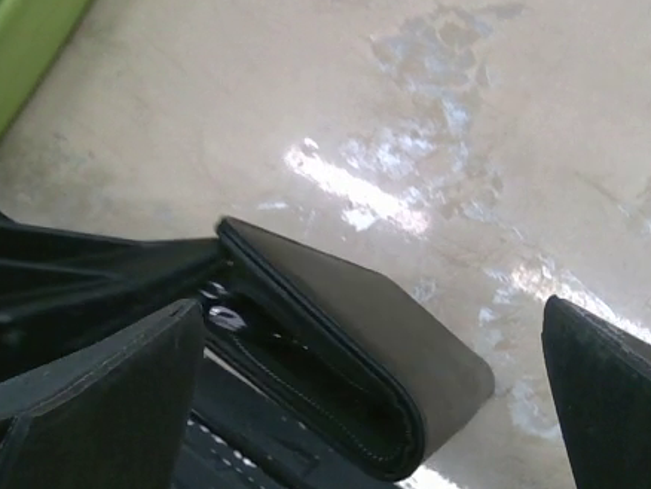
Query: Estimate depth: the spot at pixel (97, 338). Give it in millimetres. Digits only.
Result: 172
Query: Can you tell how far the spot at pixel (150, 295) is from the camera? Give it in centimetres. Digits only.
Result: 18.4
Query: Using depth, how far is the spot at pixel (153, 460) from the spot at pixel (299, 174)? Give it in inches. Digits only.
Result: 13.3
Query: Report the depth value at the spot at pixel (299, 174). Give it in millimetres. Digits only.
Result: 444
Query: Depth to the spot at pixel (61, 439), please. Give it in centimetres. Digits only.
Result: 8.7
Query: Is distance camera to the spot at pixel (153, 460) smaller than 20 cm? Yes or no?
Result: Yes
